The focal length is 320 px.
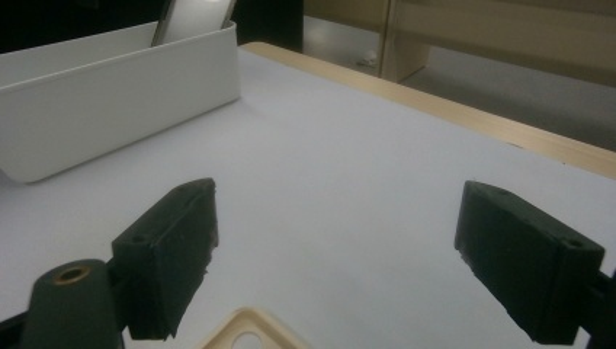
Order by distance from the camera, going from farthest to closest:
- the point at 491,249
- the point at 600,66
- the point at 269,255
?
the point at 600,66, the point at 269,255, the point at 491,249

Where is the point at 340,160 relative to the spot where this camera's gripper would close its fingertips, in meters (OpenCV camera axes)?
(0.025, -0.020, 0.213)

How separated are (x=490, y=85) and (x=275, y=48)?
184.6 cm

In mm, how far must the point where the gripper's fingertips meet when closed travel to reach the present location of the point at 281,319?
127

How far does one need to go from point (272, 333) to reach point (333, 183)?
14.6 centimetres

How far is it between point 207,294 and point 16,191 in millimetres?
230

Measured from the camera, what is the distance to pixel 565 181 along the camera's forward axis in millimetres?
294

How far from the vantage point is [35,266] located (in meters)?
0.23

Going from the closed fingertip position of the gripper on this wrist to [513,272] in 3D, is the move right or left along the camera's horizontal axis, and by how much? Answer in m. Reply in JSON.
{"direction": "right", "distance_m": 0.041}

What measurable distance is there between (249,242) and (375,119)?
8.74 inches

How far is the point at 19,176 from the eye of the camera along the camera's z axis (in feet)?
0.95

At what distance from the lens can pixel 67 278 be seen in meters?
0.06

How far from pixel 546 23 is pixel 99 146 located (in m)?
1.61

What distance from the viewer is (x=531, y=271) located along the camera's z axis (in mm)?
70

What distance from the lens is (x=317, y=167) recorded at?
0.32 meters

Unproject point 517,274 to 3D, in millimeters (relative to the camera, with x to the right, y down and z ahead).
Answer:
(50, 24, 74)

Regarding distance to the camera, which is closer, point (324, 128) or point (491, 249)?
point (491, 249)

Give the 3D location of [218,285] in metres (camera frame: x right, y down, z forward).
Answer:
(-0.062, 0.078, 0.220)

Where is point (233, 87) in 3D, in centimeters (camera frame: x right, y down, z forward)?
(-9.5, -11.0, 40.5)

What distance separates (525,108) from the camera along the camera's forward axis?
5.730ft

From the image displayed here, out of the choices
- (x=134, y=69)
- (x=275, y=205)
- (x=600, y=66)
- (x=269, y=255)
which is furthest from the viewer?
(x=600, y=66)

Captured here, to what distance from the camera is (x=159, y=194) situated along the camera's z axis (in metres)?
0.29

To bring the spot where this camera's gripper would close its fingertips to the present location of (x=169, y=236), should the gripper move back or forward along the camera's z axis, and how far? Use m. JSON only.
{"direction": "back", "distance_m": 0.045}

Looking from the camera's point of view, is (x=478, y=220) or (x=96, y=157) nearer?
(x=478, y=220)

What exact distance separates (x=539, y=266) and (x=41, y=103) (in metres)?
0.36

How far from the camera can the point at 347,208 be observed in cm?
27.4
